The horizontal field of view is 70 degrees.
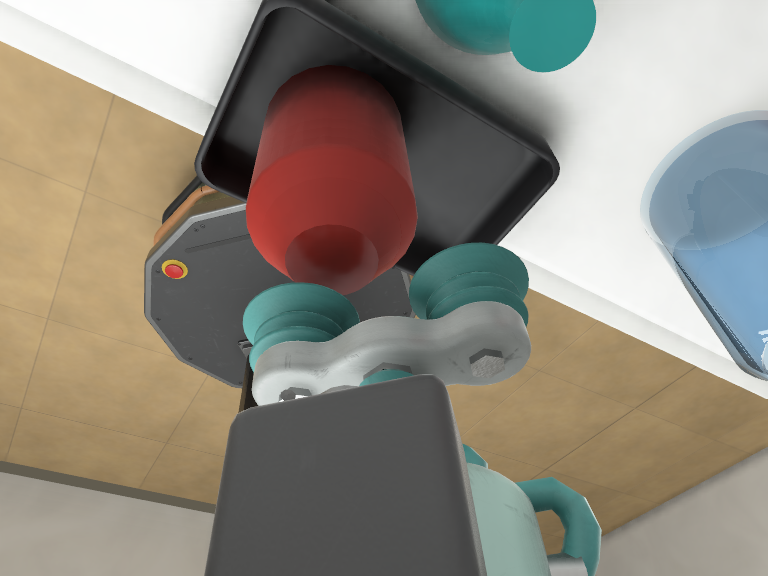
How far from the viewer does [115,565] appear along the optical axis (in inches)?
76.89

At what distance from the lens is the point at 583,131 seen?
0.236 meters

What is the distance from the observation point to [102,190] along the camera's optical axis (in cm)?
122.0

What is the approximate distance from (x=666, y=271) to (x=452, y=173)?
138 mm

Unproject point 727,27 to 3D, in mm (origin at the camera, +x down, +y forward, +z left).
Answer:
(-99, 210, -131)

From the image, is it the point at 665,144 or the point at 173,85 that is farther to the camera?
the point at 665,144

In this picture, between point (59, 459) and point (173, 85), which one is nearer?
point (173, 85)

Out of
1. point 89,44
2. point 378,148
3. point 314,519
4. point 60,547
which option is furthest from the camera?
point 60,547

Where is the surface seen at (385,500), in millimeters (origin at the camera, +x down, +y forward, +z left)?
(25, 64, 0)

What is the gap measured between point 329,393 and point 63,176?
1.331 meters

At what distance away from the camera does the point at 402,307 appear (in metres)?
1.161

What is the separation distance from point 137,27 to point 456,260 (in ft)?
0.488

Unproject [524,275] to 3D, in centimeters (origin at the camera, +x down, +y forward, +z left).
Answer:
(-0.3, 14.8, -3.8)

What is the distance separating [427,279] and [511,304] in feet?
0.075

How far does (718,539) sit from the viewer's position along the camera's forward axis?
2188 millimetres

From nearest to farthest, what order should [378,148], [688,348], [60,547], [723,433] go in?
[378,148]
[688,348]
[60,547]
[723,433]

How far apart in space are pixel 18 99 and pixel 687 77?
1224 mm

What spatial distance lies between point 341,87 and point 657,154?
0.482 ft

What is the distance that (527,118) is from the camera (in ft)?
0.757

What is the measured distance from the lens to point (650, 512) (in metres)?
2.471

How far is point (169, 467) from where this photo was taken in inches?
78.78

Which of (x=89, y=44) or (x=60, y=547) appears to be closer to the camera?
(x=89, y=44)

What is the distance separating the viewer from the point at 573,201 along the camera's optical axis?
0.261 meters
